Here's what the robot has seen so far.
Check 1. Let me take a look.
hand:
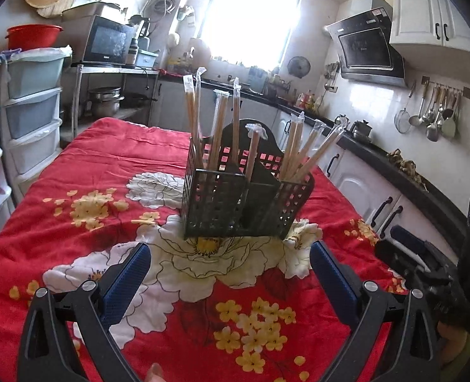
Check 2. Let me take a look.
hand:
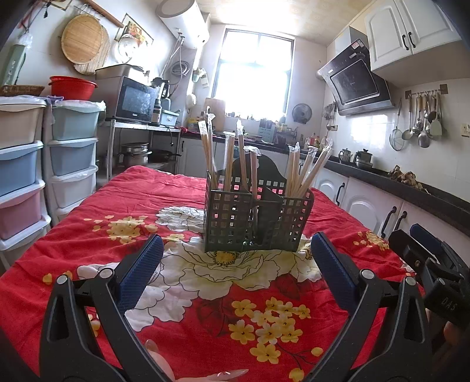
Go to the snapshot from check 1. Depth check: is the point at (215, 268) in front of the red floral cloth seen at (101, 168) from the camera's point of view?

yes

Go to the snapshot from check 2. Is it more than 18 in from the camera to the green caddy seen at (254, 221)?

no

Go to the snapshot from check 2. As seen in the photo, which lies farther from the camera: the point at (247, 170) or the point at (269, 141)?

the point at (269, 141)

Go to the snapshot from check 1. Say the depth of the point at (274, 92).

83.3 in

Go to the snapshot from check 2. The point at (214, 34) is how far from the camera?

82.7 in

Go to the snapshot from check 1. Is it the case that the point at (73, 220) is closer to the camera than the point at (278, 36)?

yes

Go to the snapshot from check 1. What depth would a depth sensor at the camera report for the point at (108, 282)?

2.6 in

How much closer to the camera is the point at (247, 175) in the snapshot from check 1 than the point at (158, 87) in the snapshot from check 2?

41.4 in

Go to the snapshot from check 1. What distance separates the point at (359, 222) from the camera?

16.6 in

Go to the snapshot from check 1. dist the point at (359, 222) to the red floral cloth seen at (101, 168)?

23.7 in

